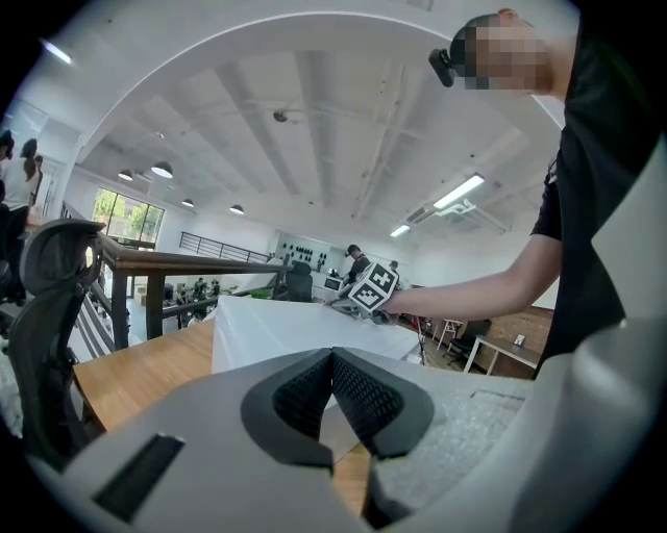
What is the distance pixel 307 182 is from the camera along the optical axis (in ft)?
15.658

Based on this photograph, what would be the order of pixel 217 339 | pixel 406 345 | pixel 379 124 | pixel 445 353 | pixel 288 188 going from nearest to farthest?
pixel 217 339
pixel 406 345
pixel 379 124
pixel 445 353
pixel 288 188

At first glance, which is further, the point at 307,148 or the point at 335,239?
the point at 335,239

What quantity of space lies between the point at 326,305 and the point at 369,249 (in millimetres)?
5391

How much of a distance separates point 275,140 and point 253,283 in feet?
12.226

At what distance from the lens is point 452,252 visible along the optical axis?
12.754 ft

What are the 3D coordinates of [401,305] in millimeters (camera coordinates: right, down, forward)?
(152, 84, 328)

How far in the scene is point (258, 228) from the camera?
590.4 centimetres

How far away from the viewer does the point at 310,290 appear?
218.2 centimetres

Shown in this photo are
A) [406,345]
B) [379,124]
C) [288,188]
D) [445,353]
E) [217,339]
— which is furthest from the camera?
[288,188]

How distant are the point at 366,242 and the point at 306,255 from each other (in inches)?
89.69

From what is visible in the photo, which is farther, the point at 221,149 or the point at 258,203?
the point at 258,203

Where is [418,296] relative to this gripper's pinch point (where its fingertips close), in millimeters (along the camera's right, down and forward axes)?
(175, 7, 201)

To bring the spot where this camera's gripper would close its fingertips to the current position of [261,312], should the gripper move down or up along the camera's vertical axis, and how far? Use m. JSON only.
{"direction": "down", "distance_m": 0.034}

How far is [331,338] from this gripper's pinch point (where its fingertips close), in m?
0.170

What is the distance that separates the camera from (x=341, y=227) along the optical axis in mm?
5736

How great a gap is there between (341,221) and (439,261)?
3.635m

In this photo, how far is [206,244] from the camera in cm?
574.5

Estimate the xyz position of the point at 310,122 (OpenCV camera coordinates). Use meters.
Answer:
(-0.406, -2.592, 2.198)

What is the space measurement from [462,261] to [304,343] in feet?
15.637

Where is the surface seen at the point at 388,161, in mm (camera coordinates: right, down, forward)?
(1130, -2179, 2782)

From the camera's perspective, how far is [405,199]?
12.677 ft

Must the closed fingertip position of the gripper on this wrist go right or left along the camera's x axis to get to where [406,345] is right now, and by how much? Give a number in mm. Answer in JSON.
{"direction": "right", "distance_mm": 161}

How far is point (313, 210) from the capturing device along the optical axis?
5.782 meters

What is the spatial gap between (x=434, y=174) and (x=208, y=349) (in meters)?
3.940

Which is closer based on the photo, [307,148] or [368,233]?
[307,148]

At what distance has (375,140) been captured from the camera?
7.789 feet
